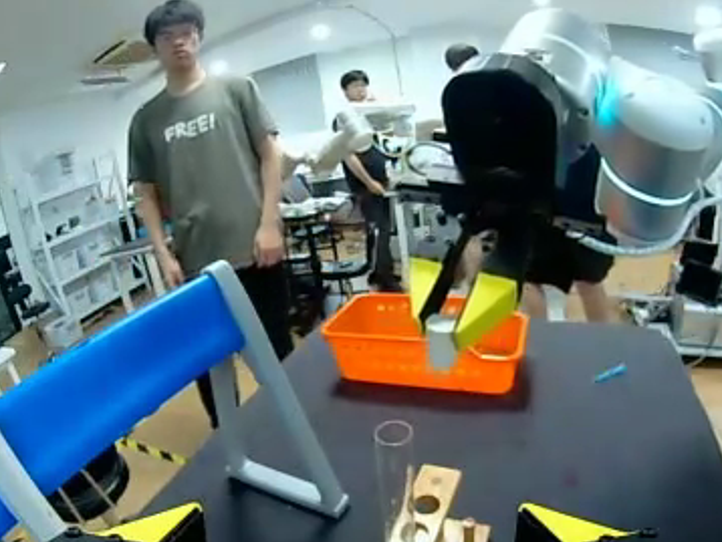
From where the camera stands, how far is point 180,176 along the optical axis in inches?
42.63

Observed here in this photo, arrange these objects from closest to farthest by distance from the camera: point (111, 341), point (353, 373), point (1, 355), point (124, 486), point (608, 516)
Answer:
point (111, 341)
point (608, 516)
point (353, 373)
point (124, 486)
point (1, 355)

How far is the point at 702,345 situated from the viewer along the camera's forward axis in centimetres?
164.3

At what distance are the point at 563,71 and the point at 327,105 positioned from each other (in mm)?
5680

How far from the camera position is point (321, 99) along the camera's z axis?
552.1cm

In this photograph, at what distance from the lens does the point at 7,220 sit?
3491 millimetres

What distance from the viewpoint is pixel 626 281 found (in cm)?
284.7

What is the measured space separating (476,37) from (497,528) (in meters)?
5.340

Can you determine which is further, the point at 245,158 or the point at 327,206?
the point at 327,206

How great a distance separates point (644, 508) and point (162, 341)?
48.4cm

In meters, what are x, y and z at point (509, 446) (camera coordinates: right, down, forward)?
(0.179, 0.203, 0.458)

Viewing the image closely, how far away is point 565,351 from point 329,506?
0.464m

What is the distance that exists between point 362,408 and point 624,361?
428 millimetres

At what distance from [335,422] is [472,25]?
17.166 feet

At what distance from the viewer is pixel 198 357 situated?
0.320 meters

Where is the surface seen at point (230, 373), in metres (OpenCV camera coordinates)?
(-0.133, 0.102, 0.413)

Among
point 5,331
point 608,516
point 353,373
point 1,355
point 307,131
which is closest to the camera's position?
point 608,516

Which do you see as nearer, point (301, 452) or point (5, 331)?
point (301, 452)

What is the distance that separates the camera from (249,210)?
1139 mm

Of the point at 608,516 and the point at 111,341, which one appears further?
the point at 608,516

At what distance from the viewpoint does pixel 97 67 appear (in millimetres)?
3366

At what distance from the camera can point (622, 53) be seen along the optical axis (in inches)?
161.37

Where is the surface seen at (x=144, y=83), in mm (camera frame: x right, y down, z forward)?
(-2483, -2340, 4261)
